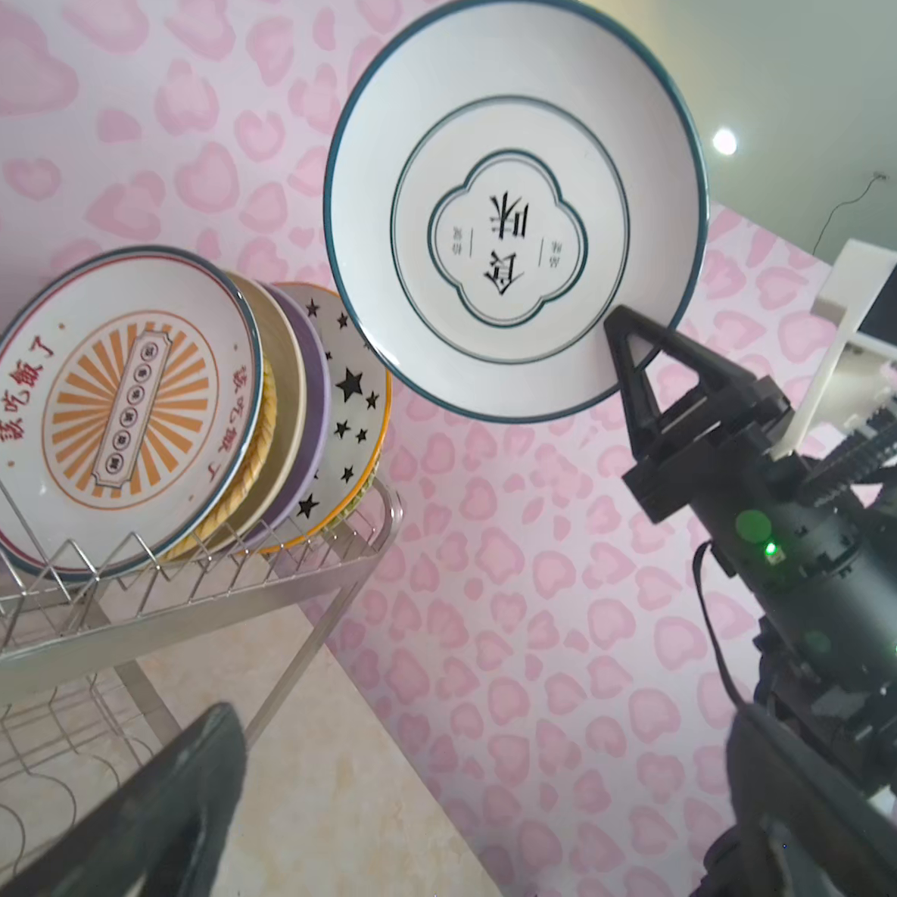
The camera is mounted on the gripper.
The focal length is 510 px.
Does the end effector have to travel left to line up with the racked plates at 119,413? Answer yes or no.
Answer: yes
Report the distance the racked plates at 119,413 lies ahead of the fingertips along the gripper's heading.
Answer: The racked plates at 119,413 is 0.240 meters ahead.
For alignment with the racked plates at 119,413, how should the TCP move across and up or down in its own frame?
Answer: Shift 0.226 meters to the left and 0.043 meters down.
